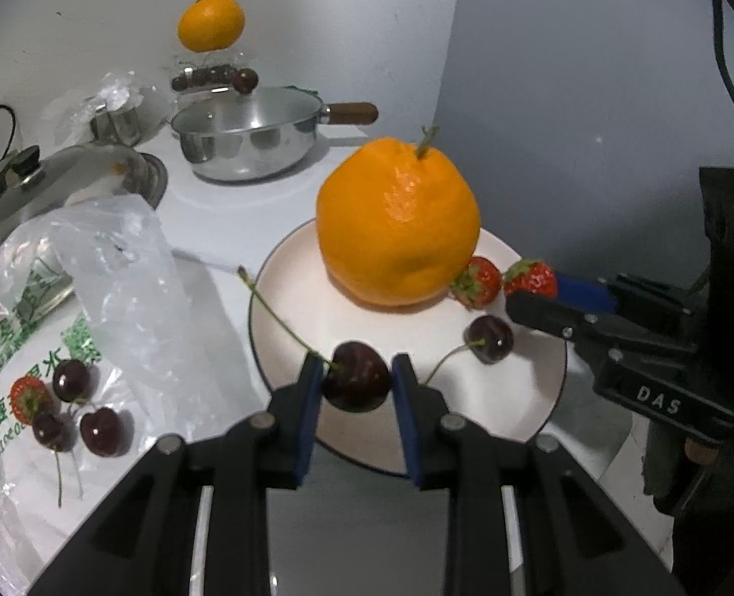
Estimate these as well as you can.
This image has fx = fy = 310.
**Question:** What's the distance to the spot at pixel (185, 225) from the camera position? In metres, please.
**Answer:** 0.236 metres.

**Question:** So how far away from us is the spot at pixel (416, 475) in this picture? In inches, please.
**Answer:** 2.8 inches.

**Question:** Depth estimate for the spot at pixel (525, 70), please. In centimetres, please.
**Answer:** 28.2 centimetres.

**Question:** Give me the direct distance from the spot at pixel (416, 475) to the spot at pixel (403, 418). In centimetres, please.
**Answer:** 2.4 centimetres.

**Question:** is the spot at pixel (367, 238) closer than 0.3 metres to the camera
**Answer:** Yes.

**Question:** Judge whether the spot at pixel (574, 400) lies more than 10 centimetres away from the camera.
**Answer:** Yes.

